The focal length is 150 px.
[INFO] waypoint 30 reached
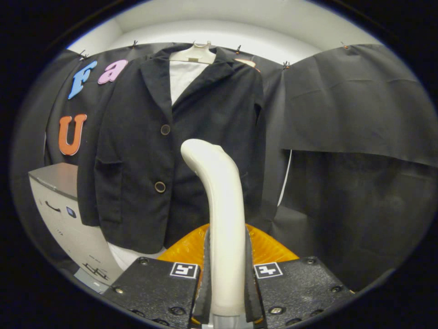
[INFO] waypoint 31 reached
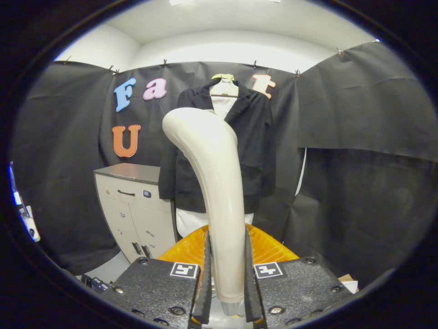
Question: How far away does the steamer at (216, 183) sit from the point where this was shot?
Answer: 116mm

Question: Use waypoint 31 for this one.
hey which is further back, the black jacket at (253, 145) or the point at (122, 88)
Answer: The point at (122, 88)

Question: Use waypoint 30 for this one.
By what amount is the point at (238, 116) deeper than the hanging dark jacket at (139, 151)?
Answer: 49mm

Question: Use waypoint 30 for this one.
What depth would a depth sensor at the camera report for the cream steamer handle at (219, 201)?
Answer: 116mm

